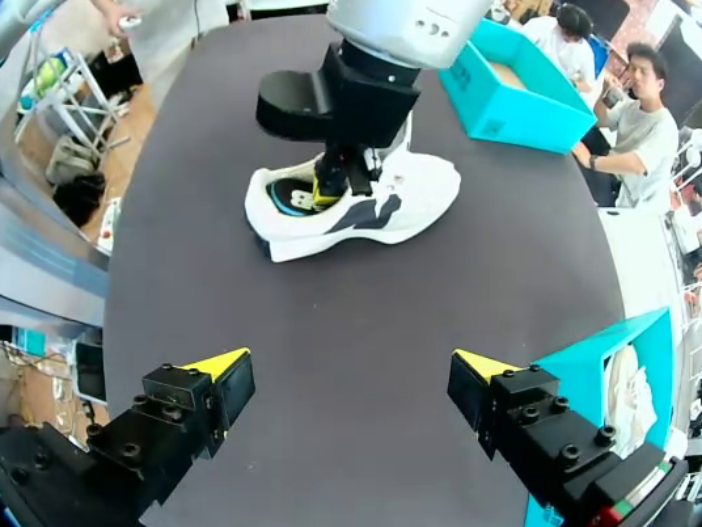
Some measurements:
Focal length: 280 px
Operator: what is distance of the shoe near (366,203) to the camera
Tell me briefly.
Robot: Maybe 0.296 m.
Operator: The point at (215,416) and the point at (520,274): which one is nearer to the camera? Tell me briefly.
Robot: That's the point at (215,416).
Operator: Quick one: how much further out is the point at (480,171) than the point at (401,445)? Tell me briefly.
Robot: 0.139 m farther.
